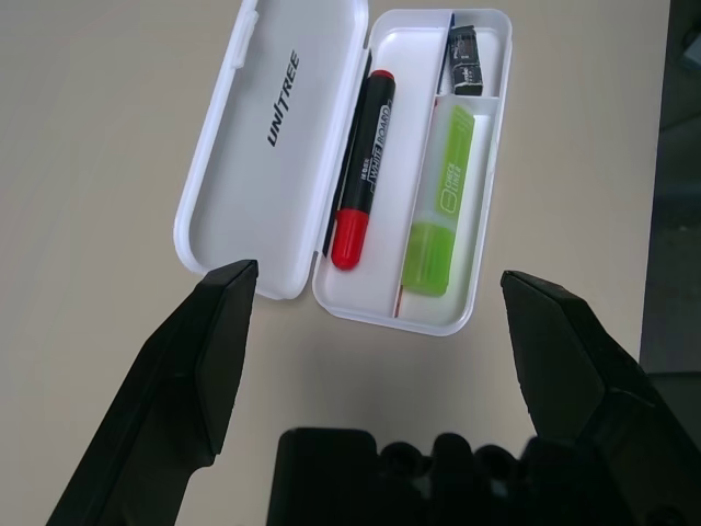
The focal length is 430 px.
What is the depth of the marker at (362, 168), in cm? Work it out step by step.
Real span ≈ 12.5 cm
Edge pixels: (341, 268), (384, 71)
Apparent span = √((384 − 341)² + (268 − 71)²) = 202 px
Distance = focal length × real span ÷ apparent span = 430 × 12.5 ÷ 202 = 26.6 cm
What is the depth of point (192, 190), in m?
0.174
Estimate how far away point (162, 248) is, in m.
0.284
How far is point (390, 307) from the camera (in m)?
0.239
